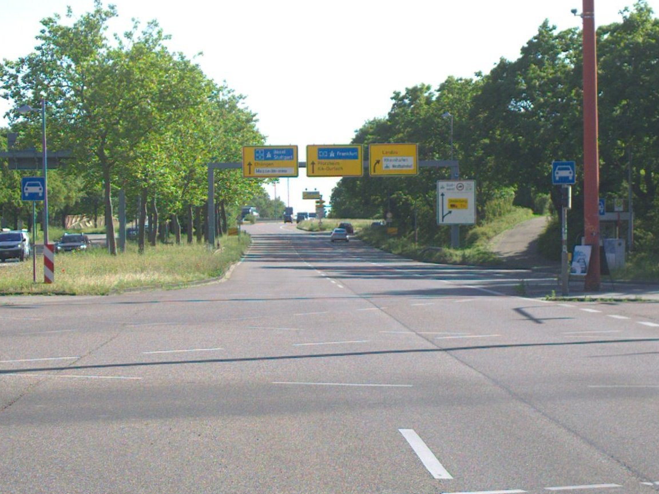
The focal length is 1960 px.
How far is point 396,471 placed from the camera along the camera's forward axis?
1299 cm

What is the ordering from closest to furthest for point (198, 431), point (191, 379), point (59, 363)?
point (198, 431), point (191, 379), point (59, 363)

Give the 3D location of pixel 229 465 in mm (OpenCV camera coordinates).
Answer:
(-673, 1469, 13204)

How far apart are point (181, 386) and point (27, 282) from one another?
30405 millimetres

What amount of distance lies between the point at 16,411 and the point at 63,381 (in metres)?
3.30

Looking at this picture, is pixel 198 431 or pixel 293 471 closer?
pixel 293 471

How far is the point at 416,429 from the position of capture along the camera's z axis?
15.8m

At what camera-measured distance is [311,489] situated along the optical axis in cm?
1206

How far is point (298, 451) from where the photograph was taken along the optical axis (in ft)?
46.1

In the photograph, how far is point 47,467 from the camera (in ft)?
42.7

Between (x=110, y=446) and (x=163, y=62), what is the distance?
66.4 meters

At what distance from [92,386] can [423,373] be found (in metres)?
4.09

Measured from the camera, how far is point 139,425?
15.9m

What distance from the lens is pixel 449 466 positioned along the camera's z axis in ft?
43.7

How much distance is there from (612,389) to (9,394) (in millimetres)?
6007

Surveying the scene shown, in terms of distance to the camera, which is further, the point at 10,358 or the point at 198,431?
the point at 10,358

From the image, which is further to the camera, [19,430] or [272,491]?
[19,430]

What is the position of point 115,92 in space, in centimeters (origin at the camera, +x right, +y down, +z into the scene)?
(-865, -618, 7895)

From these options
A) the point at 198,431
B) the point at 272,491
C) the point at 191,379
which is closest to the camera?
the point at 272,491

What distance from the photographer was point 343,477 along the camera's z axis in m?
12.7

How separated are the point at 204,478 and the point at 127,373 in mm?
8872

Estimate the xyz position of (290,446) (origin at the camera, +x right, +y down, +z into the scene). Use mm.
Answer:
(-285, 1455, 14386)

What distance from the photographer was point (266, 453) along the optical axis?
45.7 ft
